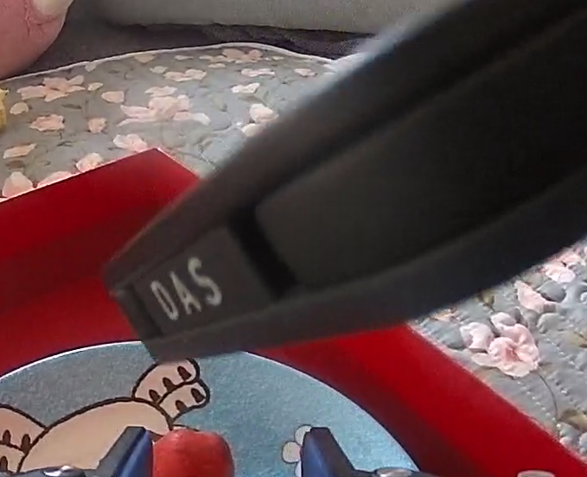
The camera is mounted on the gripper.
From the camera's point of view, is the blue cartoon plate seen at (72, 391) more than 0.12 m away? Yes or no?
yes

How far are the spot at (20, 130) and the red fruit seen at (192, 472) from each other? Answer in metres. A rough figure will do. Just the number.
0.39

I need the actual distance from the spot at (240, 450) to the blue cartoon plate seen at (72, 391), not the on-screen one. Answer in metres. A rough figure will do. Just the number.
0.07

Need depth of the red fruit seen at (192, 472) from the camera. Answer in metres. A rough figure will do. Just the number.
0.22

When you look at this photo, can you tell me which of the two, the spot at (269, 47) or the spot at (240, 450), is positioned farther away from the camera that took it?
spot at (269, 47)

What distance is the spot at (289, 451) from the camera at? Answer in metres. A rough figure will do. Just the number.
0.25

how far past the spot at (477, 362) is the spot at (20, 130), depth-wise
Answer in metres. A rough figure will do. Just the number.
0.20

How far does the camera sit from the spot at (534, 435)? Answer in metres. A rough figure will do. Just the number.
0.20

